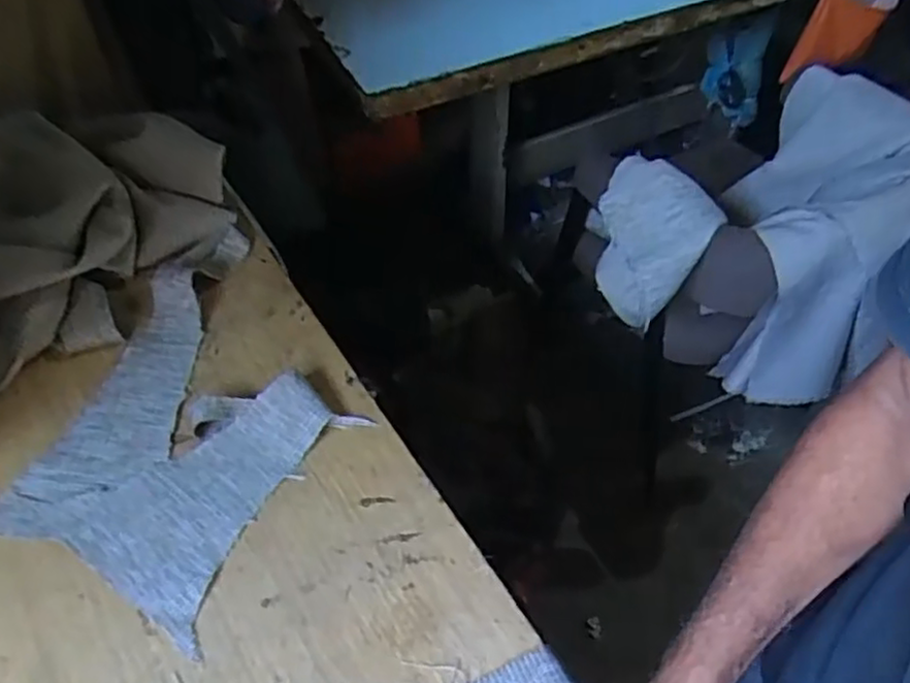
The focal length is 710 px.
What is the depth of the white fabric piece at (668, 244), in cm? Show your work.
Endpoints: (687, 175), (604, 299)
True size: about 22.4 cm
Apparent size = sqrt((687 - 604)^2 + (299 - 175)^2) = 149 px
Distance = focal length * true size / apparent size = 710 * 22.4 / 149 = 106.7 cm
